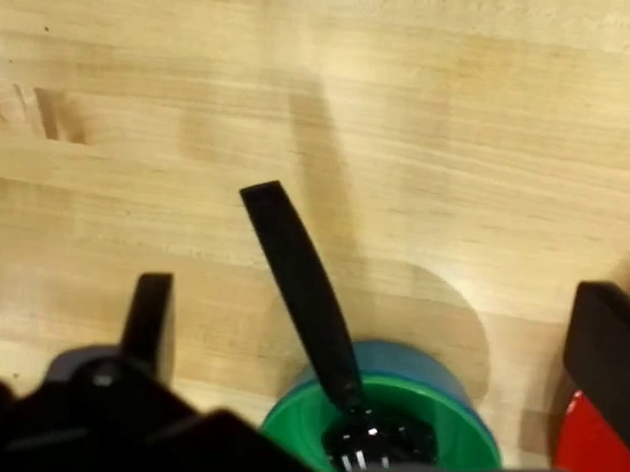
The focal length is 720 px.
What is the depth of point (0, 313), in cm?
42.8
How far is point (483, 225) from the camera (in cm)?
34.6
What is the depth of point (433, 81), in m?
0.324
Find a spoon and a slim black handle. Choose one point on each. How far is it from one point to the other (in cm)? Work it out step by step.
Spoon: pixel (380, 437), depth ≈ 35.7 cm
Slim black handle: pixel (305, 286), depth ≈ 28.8 cm
Offset across the image ≈ 9.1 cm
Depth offset = 35.7 − 28.8 = 6.9 cm
Total distance = √(offset across the image² + depth offset²) = √(9.1² + 6.9²) = 11.4 cm
